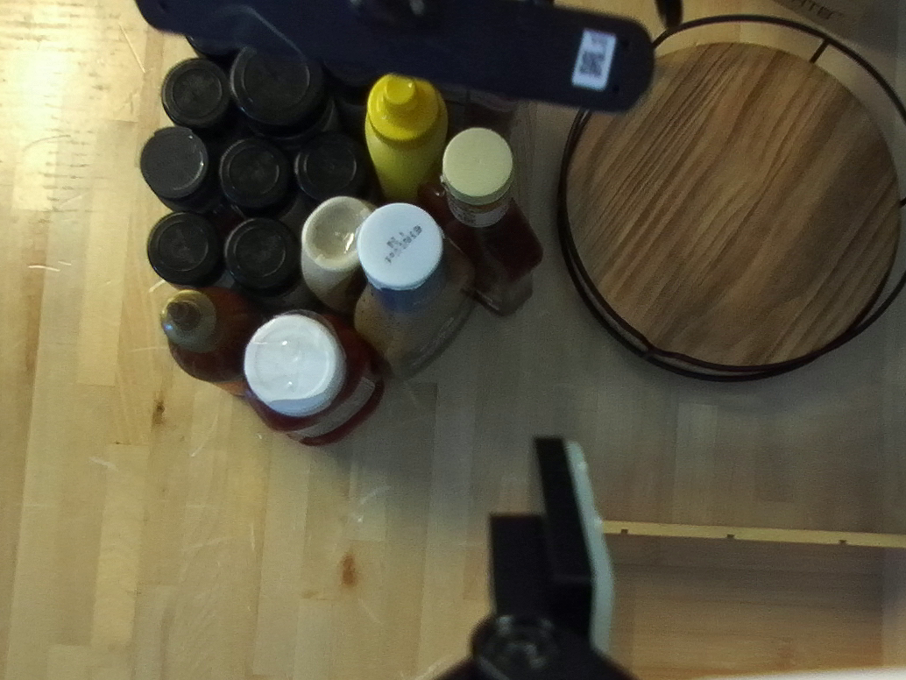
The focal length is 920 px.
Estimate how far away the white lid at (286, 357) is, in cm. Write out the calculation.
Actual size ~ 5.5 cm
Endpoints: (258, 329), (331, 401)
Size in pixels = sqrt((331 - 258)**2 + (401 - 329)**2) = 103 px
Distance = focal length * actual size / size in pixels = 920 * 5.5 / 103 = 49.1 cm
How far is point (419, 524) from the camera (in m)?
0.639
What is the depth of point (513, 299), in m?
0.617
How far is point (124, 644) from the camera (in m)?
0.636
